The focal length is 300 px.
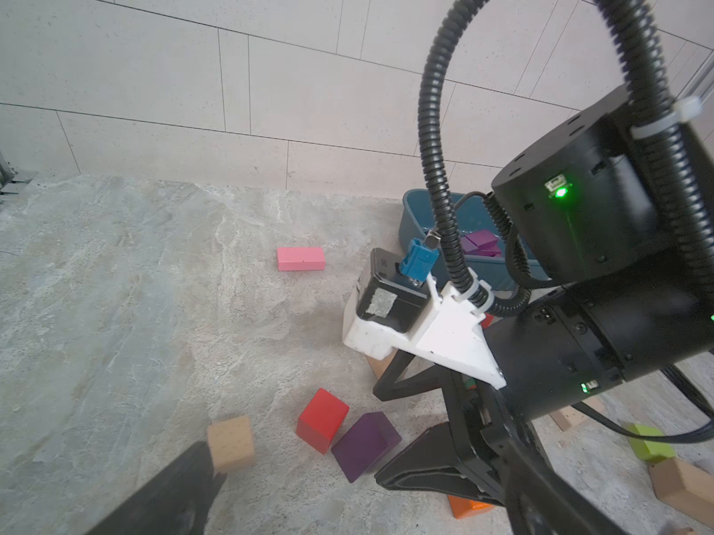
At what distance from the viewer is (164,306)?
0.31 metres

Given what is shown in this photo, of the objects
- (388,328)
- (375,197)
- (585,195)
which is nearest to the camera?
(585,195)

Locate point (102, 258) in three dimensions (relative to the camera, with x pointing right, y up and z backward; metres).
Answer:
(-0.284, 0.009, -0.339)

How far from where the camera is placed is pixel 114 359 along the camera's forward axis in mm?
261

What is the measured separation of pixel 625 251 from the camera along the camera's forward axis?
116 mm

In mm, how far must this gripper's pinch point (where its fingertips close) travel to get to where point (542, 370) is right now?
107

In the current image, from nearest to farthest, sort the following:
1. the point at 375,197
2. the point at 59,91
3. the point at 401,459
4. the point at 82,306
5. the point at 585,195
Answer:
the point at 585,195 → the point at 401,459 → the point at 82,306 → the point at 59,91 → the point at 375,197

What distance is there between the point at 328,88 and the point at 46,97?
1.221 feet

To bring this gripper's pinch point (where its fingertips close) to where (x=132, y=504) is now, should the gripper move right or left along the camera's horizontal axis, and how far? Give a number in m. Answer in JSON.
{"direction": "left", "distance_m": 0.051}

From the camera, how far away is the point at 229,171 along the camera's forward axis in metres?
0.51

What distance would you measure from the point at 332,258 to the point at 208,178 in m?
0.27

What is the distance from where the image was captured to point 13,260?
315mm

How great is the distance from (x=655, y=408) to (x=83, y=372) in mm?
588

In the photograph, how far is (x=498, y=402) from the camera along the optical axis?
0.15 metres

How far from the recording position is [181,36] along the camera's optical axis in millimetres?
398

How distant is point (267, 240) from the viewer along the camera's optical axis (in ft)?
1.36

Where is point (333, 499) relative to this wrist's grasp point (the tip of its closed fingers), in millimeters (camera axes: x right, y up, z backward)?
(-19, -105, -120)

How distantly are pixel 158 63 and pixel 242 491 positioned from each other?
19.11 inches

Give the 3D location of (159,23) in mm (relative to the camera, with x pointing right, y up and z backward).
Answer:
(-246, 286, -386)

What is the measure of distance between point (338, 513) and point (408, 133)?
0.52 m

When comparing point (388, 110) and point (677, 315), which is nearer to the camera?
point (677, 315)

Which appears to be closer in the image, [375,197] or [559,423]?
[559,423]

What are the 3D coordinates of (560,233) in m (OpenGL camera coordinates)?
(0.085, 0.013, -0.124)

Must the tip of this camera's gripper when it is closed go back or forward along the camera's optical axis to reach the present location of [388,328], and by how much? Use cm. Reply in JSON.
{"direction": "forward", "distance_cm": 5.5}

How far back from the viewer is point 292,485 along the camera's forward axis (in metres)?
0.21

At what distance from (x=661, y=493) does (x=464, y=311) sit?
29.2 centimetres

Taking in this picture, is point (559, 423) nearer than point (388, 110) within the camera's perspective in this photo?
Yes
